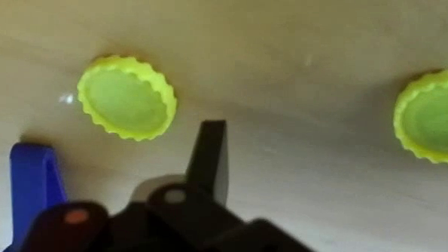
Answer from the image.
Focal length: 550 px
the yellow disc @ <125, 91> est. width ... 3.1 centimeters
